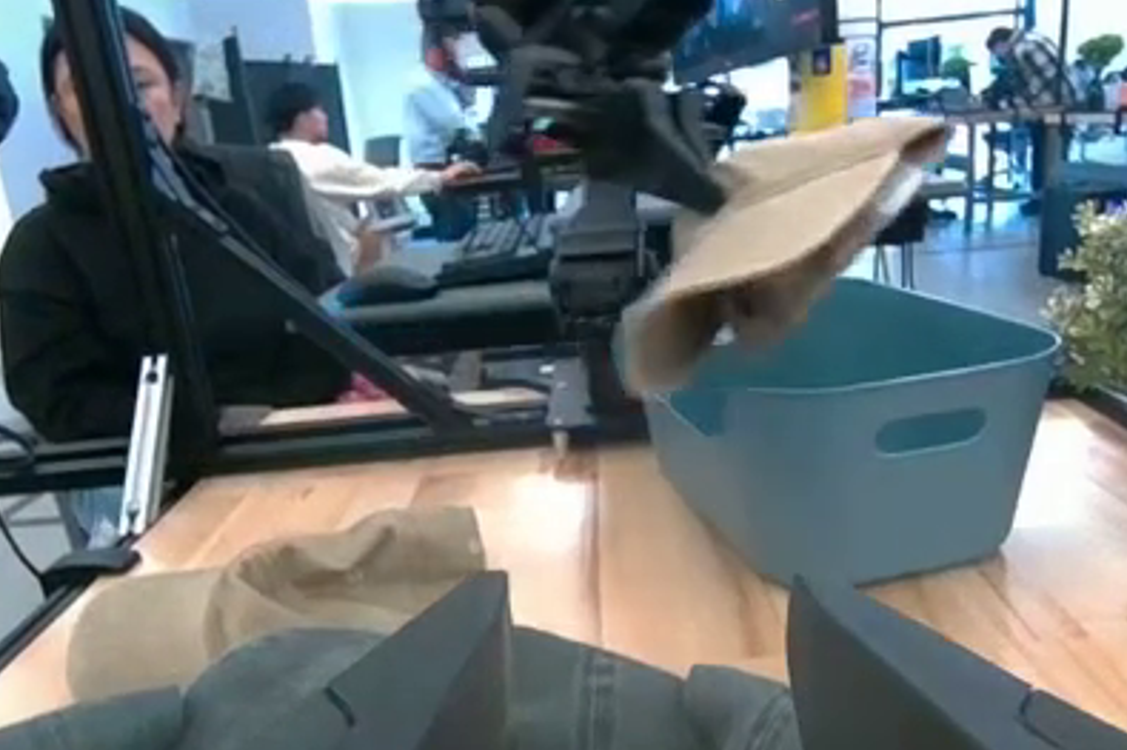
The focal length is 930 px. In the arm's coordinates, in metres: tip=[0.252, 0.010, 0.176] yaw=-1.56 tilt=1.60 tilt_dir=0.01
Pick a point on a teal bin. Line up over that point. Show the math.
Teal bin: at (865, 423)
Going straight down, the gripper lands: below the picture
Offset right in the picture ≈ 0.121 m
Offset up in the picture ≈ 0.334 m
Picture right, in the arm's axes = (cos(yaw), sin(yaw)) = (cos(-1.56), sin(-1.56)) = (0.011, -1.000)
Picture up, in the arm's axes = (-sin(yaw), cos(yaw)) = (1.000, 0.011)
Move = offset right × picture right + offset up × picture up = 0.121 × (0.011, -1.000) + 0.334 × (1.000, 0.011) = (0.335, -0.117) m
Target = tip + move = (0.252, 0.010) + (0.335, -0.117) = (0.587, -0.107) m
Distance to move = √(0.335² + (-0.117)²) = 0.355 m
Lined up before moving (within 0.02 m)? 0.355 ≥ 0.02, so no
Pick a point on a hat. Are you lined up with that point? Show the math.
Hat: at (777, 206)
Going straight down, the gripper lands: below the picture
Offset right in the picture ≈ 0.085 m
Offset up in the picture ≈ 0.355 m
Picture right, in the arm's axes = (cos(yaw), sin(yaw)) = (cos(-1.56), sin(-1.56)) = (0.011, -1.000)
Picture up, in the arm's axes = (-sin(yaw), cos(yaw)) = (1.000, 0.011)
Move = offset right × picture right + offset up × picture up = 0.085 × (0.011, -1.000) + 0.355 × (1.000, 0.011) = (0.356, -0.081) m
Target = tip + move = (0.252, 0.010) + (0.356, -0.081) = (0.608, -0.071) m
Distance to move = √(0.356² + (-0.081)²) = 0.365 m
Lined up (within 0.02 m)? 0.365 ≥ 0.02, so no
